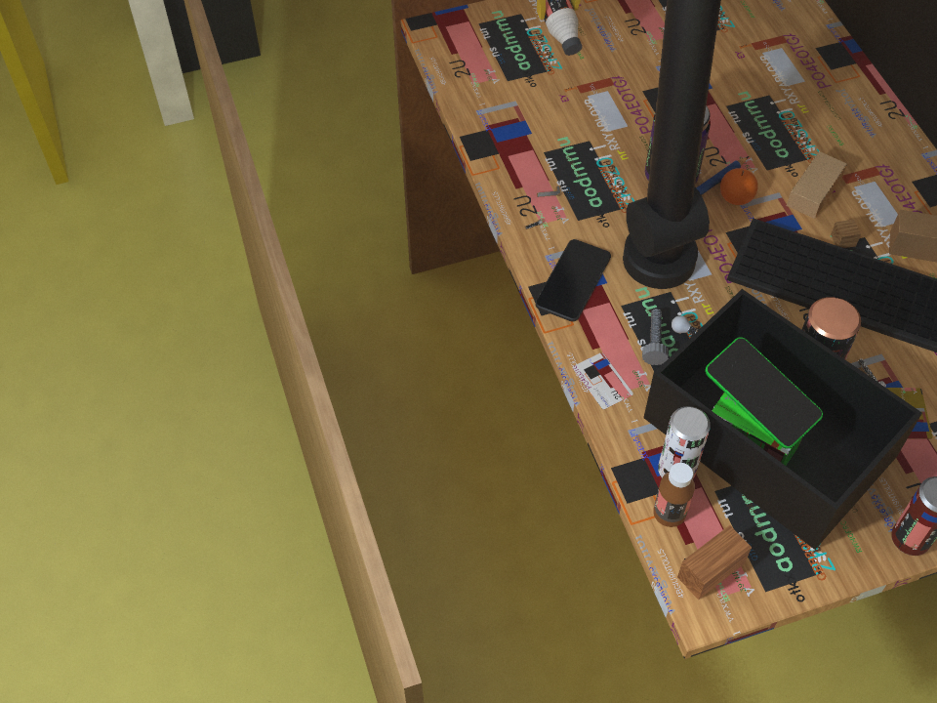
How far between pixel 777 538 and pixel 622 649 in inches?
30.83

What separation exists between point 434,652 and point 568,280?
86.2 centimetres

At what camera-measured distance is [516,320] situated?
2815 mm

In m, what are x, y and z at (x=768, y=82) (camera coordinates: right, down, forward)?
(0.530, -0.475, 2.167)

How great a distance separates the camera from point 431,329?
280.2 cm

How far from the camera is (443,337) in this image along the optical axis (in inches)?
109.85

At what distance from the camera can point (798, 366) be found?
1768mm

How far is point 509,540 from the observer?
8.225ft

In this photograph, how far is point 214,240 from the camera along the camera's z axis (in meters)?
2.950

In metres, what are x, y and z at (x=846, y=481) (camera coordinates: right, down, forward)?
(0.529, 0.182, 1.719)

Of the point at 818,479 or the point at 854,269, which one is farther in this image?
the point at 854,269

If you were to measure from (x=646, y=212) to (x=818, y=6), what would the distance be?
0.746 m

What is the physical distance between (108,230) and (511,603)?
53.22 inches

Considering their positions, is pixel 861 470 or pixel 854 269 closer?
pixel 861 470

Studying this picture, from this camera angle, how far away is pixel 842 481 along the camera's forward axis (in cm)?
171.9

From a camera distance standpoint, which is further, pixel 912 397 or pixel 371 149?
pixel 371 149

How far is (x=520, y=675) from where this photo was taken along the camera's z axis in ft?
7.706
